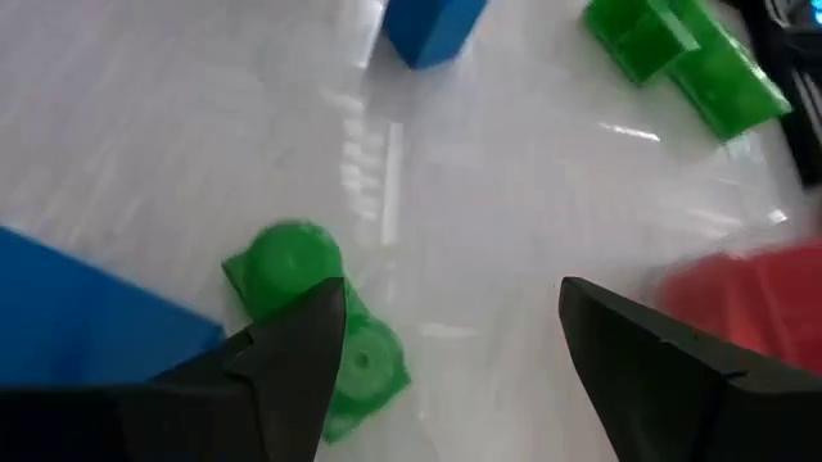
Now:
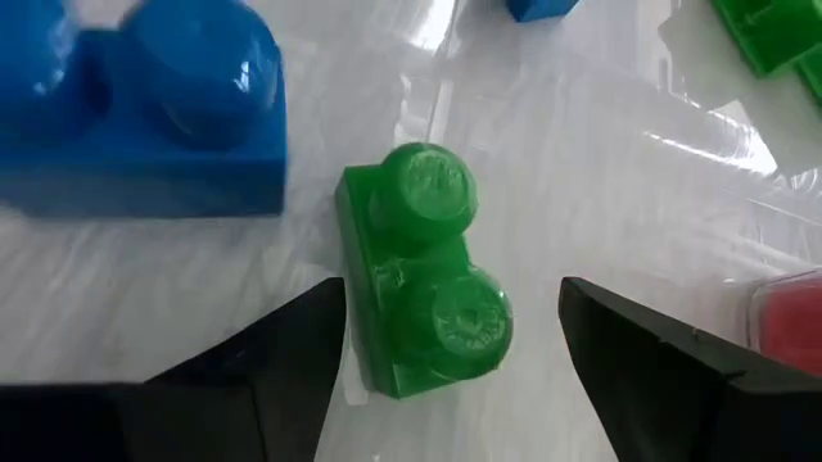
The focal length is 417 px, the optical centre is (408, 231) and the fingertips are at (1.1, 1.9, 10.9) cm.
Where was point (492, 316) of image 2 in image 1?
[385, 356]
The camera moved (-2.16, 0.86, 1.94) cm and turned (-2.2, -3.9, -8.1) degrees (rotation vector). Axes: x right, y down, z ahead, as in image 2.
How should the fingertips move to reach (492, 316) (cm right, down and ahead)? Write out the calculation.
Same point in image 1: (385, 356)
Lens distortion: small
Corrected for the turn = (385, 356) rotated by (2.2, 3.9, 8.1) degrees = (397, 336)
Parallax in x = 397 - 492 = -95 px
Pixels from centre = 397 - 408 = -11 px
Depth = (focal length * move right - pixels from centre * move ahead) / parallax = (417 * (-2.16) - (-11) * 1.94) / (-95) = (-900.72 - (-21.34)) / (-95) = -879.38 / (-95) = 9.3 cm
Right of the camera = (x - centre x) * depth / focal length = (492 - 408) * 9.3 / 417 = 1.9 cm
Down from the camera = (y - centre y) * depth / focal length = (316 - 231) * 9.3 / 417 = 1.9 cm
From the fingertips = (right, down, depth) - fingertips = (1.9, 1.9, 9.3) - (1.1, 1.9, 10.9) = (0.8, 0.0, -1.6) cm
Between the fingers? yes
